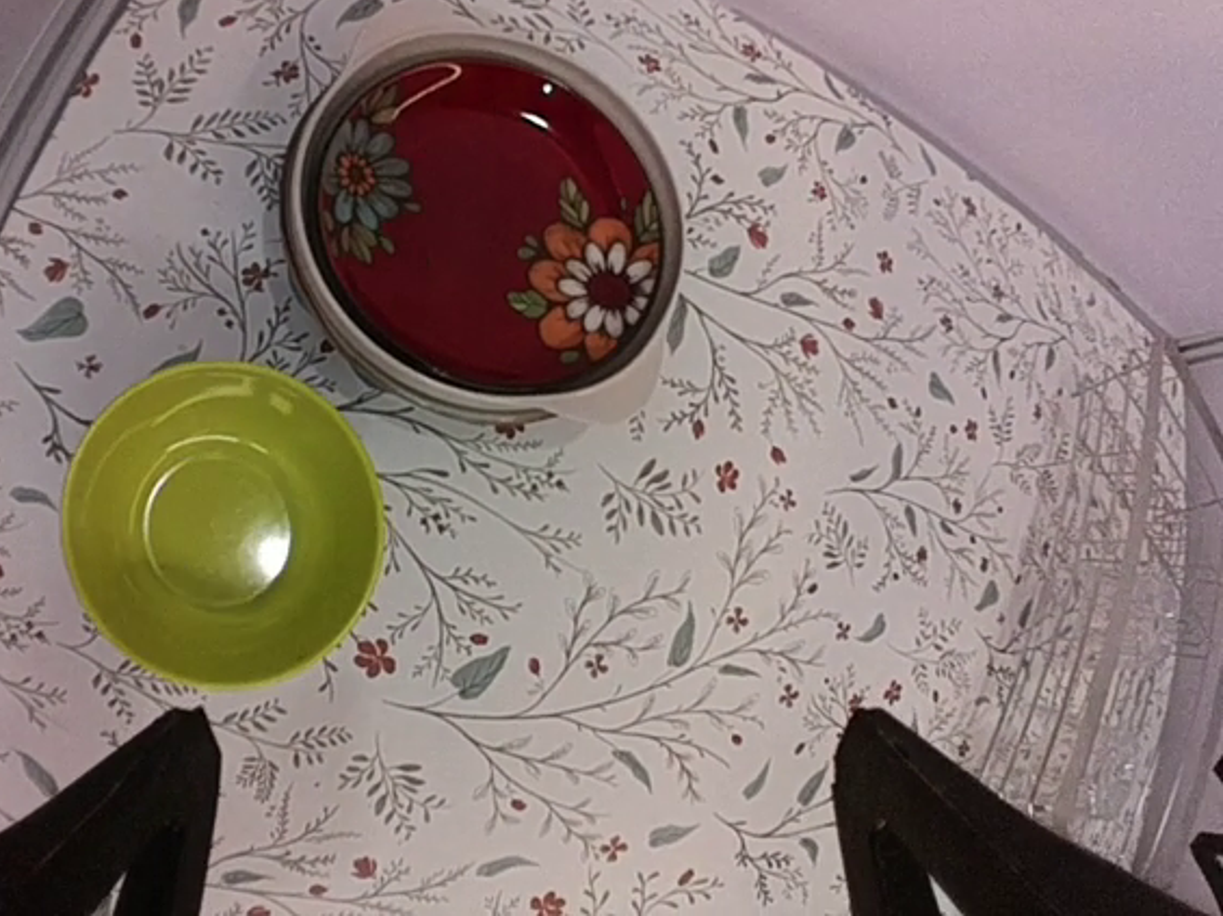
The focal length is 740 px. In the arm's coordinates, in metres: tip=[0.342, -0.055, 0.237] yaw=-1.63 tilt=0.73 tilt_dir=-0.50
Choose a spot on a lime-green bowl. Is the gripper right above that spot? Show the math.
Lime-green bowl: at (224, 525)
Going straight down, the gripper lands at: (362, 625)
Offset right in the picture ≈ -0.050 m
Offset up in the picture ≈ 0.033 m
Picture right, in the arm's axes = (cos(yaw), sin(yaw)) = (cos(-1.63), sin(-1.63)) = (-0.059, -0.998)
Picture up, in the arm's axes = (-sin(yaw), cos(yaw)) = (0.998, -0.059)
Move = offset right × picture right + offset up × picture up = -0.050 × (-0.059, -0.998) + 0.033 × (0.998, -0.059) = (0.036, 0.048) m
New position = tip + move = (0.342, -0.055) + (0.036, 0.048) = (0.378, -0.007) m
Length of the move = √(0.036² + 0.048²) = 0.060 m
Lined up (within 0.02 m)? 0.060 ≥ 0.02, so no
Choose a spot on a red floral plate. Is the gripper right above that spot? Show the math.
Red floral plate: at (483, 228)
Going straight down, the gripper lands at: (362, 625)
Offset right in the picture ≈ 0.051 m
Offset up in the picture ≈ 0.163 m
Picture right, in the arm's axes = (cos(yaw), sin(yaw)) = (cos(-1.63), sin(-1.63)) = (-0.059, -0.998)
Picture up, in the arm's axes = (-sin(yaw), cos(yaw)) = (0.998, -0.059)
Move = offset right × picture right + offset up × picture up = 0.051 × (-0.059, -0.998) + 0.163 × (0.998, -0.059) = (0.160, -0.061) m
New position = tip + move = (0.342, -0.055) + (0.160, -0.061) = (0.502, -0.116) m
Length of the move = √(0.160² + (-0.061)²) = 0.171 m
Lined up (within 0.02 m)? 0.171 ≥ 0.02, so no
